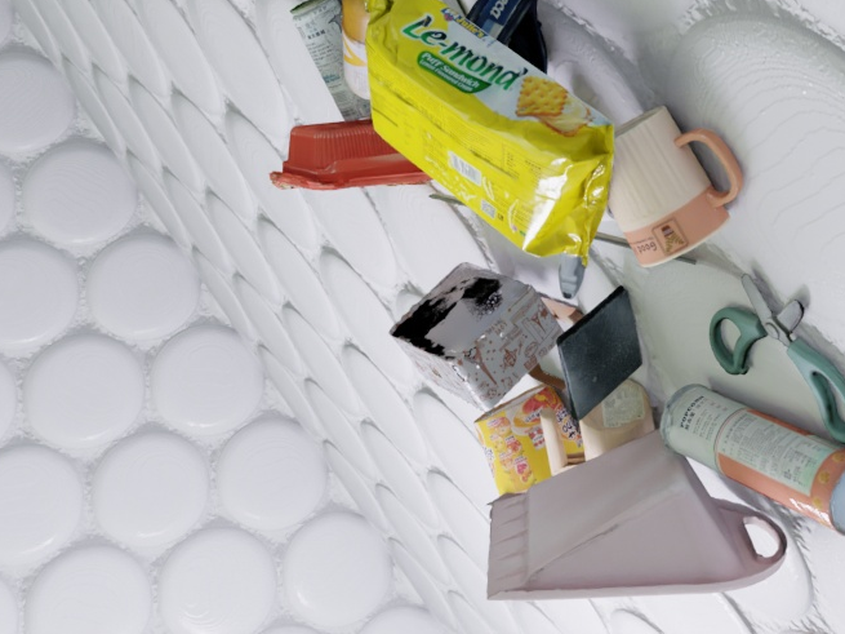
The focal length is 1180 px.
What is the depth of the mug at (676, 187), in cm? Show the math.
Edges: (631, 119), (702, 242)
Real span ≈ 11.4 cm
Span in pixels = √((702 - 631)² + (242 - 119)²) = 142 px
Depth = focal length × real span / span in pixels = 1180 × 11.4 / 142 = 94.7 cm
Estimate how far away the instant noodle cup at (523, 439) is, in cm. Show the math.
Edges: (489, 466), (577, 422)
Real span ≈ 12.1 cm
Span in pixels = √((577 - 489)² + (466 - 422)²) = 98 px
Depth = focal length × real span / span in pixels = 1180 × 12.1 / 98 = 145.7 cm
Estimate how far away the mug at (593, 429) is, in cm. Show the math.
Edges: (544, 446), (652, 407)
Real span ≈ 12.5 cm
Span in pixels = √((652 - 544)² + (446 - 407)²) = 115 px
Depth = focal length × real span / span in pixels = 1180 × 12.5 / 115 = 128.3 cm
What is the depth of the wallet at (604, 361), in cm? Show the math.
Edges: (622, 286), (576, 420)
Real span ≈ 14.3 cm
Span in pixels = √((622 - 576)² + (420 - 286)²) = 142 px
Depth = focal length × real span / span in pixels = 1180 × 14.3 / 142 = 118.8 cm
